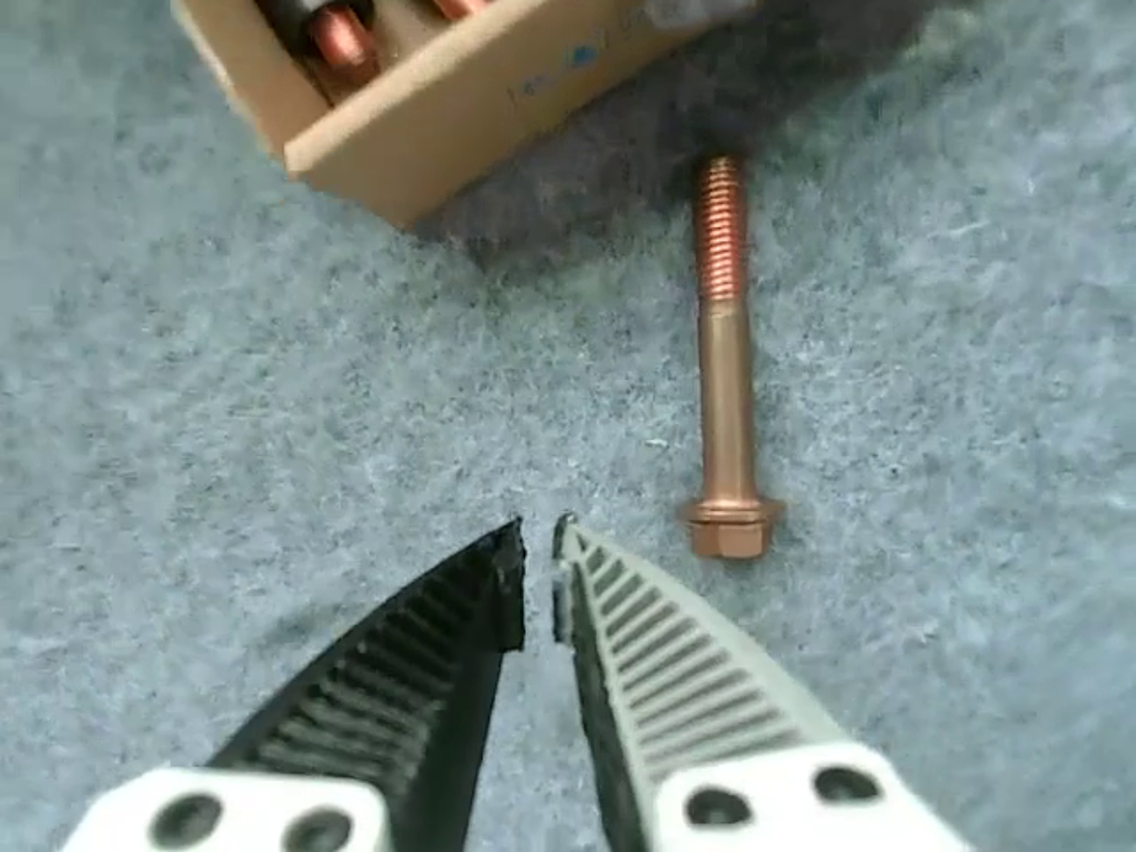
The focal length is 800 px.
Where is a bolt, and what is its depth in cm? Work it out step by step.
Pixel: (721, 354)
Endpoints: (730, 558), (741, 175)
Size in the image = √((741 - 730)² + (558 - 175)²) = 383 px
Actual size ≈ 7.4 cm
Distance = focal length × actual size / size in the image = 800 × 7.4 / 383 = 15.5 cm
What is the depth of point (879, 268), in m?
0.153
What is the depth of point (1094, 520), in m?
0.151
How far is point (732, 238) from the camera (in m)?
0.152
